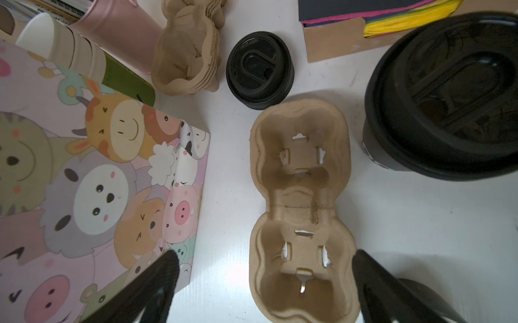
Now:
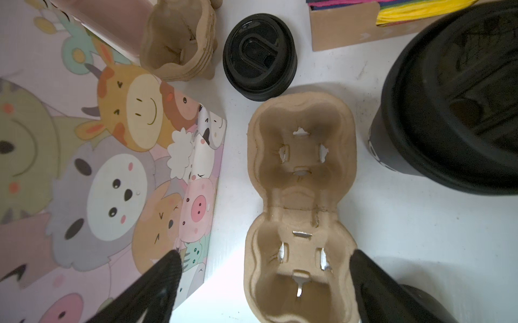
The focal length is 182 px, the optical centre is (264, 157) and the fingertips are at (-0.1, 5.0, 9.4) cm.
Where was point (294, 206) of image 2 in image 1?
[295, 204]
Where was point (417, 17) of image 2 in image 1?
[400, 28]
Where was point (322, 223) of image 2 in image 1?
[322, 220]
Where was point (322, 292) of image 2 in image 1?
[324, 289]
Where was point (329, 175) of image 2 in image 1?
[327, 175]
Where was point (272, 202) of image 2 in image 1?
[274, 202]
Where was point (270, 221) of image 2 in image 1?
[273, 220]
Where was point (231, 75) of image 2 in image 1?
[234, 87]
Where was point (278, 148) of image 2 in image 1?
[278, 152]
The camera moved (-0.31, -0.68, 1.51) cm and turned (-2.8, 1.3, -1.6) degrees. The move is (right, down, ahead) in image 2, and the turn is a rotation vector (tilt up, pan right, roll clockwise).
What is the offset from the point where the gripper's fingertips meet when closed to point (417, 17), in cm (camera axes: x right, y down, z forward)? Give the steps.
Match in image 1: (400, 28)
Lens distortion: small
With the camera's turn undone = (400, 28) rotated by (2.8, -1.3, 1.6) degrees = (402, 20)
Parallax in x = 402 - 417 = -15 px
Pixels from centre = 402 - 264 = 138 px
Depth = (focal length * move right - pixels from centre * move ahead) / parallax = (182 * (-0.31) - 138 * 1.51) / (-15) = (-56.42 - 208.38) / (-15) = -264.8 / (-15) = 17.7 cm
Right of the camera: about 14.9 cm
Down from the camera: about -12.9 cm
From the fingertips = (right, down, depth) - fingertips = (14.9, -12.9, 17.7) - (-0.1, 5.0, 9.4) = (15.0, -17.9, 8.3) cm
Between the fingers? no
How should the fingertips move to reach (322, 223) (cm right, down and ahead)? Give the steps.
Match in image 1: (322, 220)
Lens distortion: small
With the camera's turn undone = (322, 220) rotated by (2.8, -1.3, 1.6) degrees = (315, 211)
Parallax in y = 211 - 223 = -12 px
Pixels from centre = 211 - 157 = 54 px
Depth = (focal length * move down - pixels from centre * move ahead) / parallax = (182 * (-0.68) - 54 * 1.51) / (-12) = (-123.76 - 81.54) / (-12) = -205.3 / (-12) = 17.1 cm
Right of the camera: about 5.5 cm
Down from the camera: about 5.9 cm
From the fingertips = (right, down, depth) - fingertips = (5.5, 5.9, 17.1) - (-0.1, 5.0, 9.4) = (5.6, 0.9, 7.7) cm
Between the fingers? no
